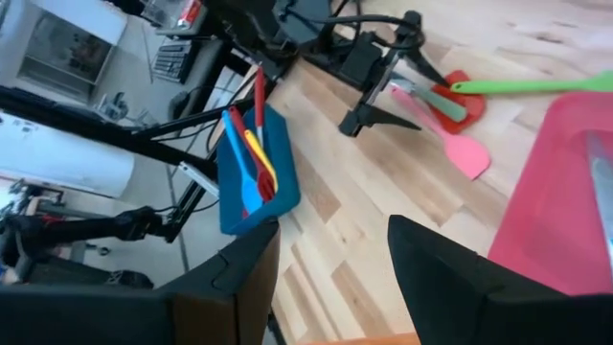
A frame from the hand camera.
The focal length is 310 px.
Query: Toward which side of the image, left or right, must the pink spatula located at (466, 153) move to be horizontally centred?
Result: Left.
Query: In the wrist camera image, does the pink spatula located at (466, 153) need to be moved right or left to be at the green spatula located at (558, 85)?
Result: Right.
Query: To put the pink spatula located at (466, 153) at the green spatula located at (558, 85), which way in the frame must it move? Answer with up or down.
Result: Up.
